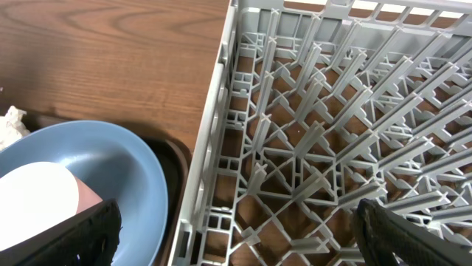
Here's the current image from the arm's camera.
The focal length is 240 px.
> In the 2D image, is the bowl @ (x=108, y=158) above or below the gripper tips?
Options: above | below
above
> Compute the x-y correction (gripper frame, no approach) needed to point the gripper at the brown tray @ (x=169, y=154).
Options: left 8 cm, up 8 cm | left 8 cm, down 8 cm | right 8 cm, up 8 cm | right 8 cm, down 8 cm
left 8 cm, down 8 cm
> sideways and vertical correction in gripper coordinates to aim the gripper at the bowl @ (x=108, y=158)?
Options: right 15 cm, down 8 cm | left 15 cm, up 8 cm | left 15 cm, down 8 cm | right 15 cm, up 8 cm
left 15 cm, down 8 cm
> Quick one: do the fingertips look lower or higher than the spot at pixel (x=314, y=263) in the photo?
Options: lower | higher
higher
